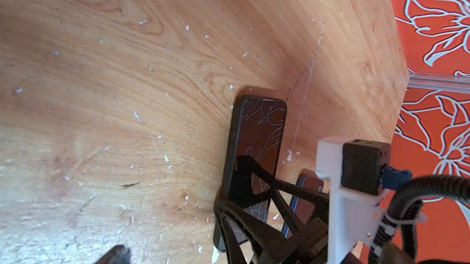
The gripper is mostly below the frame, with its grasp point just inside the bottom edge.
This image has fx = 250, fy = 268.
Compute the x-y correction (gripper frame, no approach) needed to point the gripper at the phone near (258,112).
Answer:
right by 0.4 in; down by 0.8 in
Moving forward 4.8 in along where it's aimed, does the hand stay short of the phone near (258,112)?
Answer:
yes
